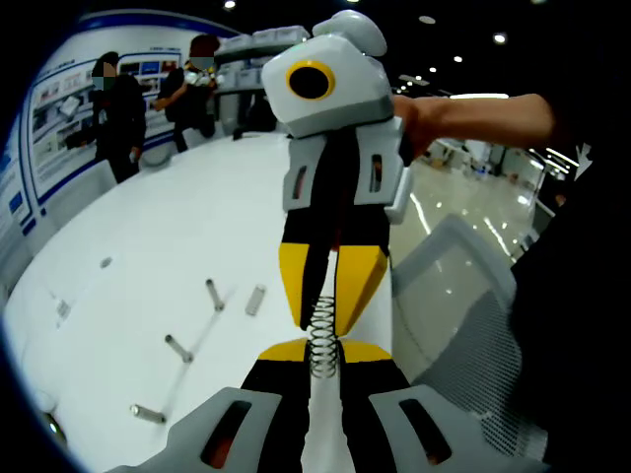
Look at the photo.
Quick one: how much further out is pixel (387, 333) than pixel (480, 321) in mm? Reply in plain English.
From the camera, pixel (387, 333) is more distant than pixel (480, 321) by 76 millimeters.
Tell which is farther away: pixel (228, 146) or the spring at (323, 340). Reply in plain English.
Comparing the spring at (323, 340) and pixel (228, 146), the more distant object is pixel (228, 146).
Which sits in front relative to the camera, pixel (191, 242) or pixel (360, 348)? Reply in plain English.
Comparing pixel (191, 242) with pixel (360, 348), the nearer to the camera is pixel (360, 348).
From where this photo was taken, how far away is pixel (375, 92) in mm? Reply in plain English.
The photo places pixel (375, 92) at a depth of 91 millimeters.
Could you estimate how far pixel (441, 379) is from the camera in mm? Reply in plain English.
The range from the camera to pixel (441, 379) is 188 millimeters.
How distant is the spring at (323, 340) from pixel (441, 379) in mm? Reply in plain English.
As the crow flies, pixel (441, 379) to the spring at (323, 340) is 215 millimeters.
